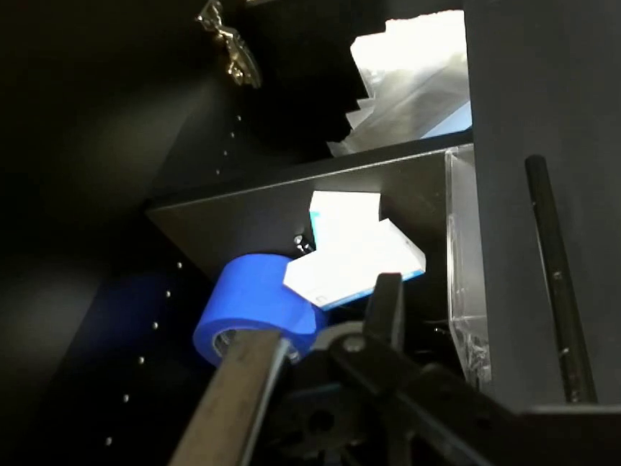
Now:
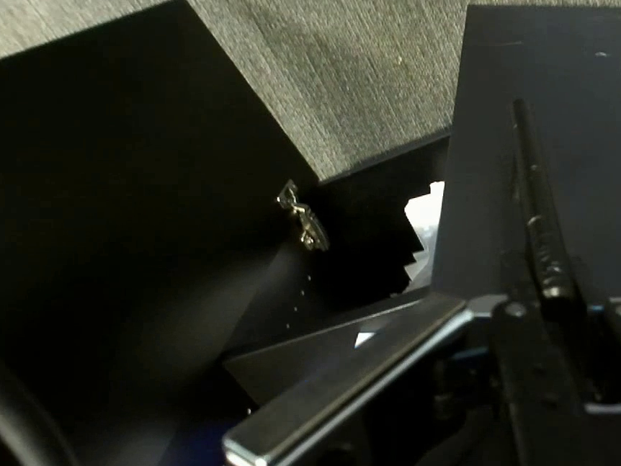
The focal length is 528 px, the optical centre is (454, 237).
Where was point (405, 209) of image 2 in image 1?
[351, 47]
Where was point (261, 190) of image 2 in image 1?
[177, 6]
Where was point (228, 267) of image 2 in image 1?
[143, 98]
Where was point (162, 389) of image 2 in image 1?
[74, 240]
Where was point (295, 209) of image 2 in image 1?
[220, 33]
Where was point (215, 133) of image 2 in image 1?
out of view
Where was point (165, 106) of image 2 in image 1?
out of view
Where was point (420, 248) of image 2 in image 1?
[364, 94]
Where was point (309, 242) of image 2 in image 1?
[238, 75]
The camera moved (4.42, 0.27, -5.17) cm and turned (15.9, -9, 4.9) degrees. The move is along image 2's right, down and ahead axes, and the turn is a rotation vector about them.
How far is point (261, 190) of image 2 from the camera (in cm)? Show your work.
Match in image 1: (177, 6)
Lens distortion: small
Without the rotation = (177, 6) rotated by (-15.9, 9, -4.9) degrees = (280, 192)
Shift in x = 280 − 261 = 19 px
Pixels from centre = 280 − 454 = -174 px
Depth = (focal length × move right − pixels from centre × move ahead) ÷ shift = (528 × 4.42 − (-174) × (-5.17)) ÷ 19 = (2333.76 − 899.58) ÷ 19 = 1434.18 ÷ 19 = 75.5 cm
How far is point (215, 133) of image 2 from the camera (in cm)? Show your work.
Match in image 1: out of view, so can't triangulate
Estimated depth ≈ 69.8 cm
